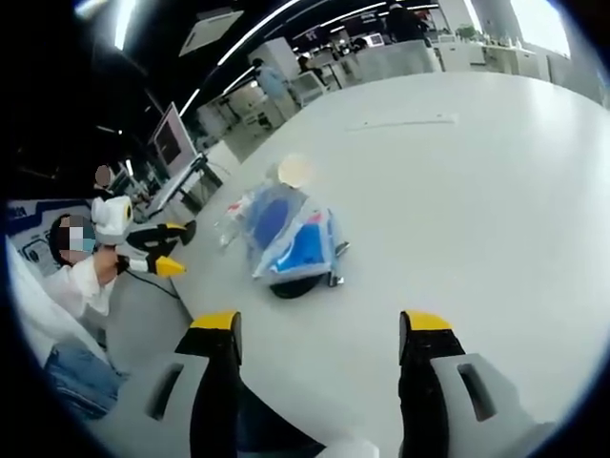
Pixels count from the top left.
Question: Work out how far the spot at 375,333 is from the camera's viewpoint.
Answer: 17.1 cm

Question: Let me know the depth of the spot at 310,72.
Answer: 230.9 cm

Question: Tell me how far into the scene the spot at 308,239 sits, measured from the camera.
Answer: 25.5 cm

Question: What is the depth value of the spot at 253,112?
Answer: 439.4 cm

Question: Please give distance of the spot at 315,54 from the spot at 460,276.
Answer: 386.8 cm

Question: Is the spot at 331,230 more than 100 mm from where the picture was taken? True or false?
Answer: True

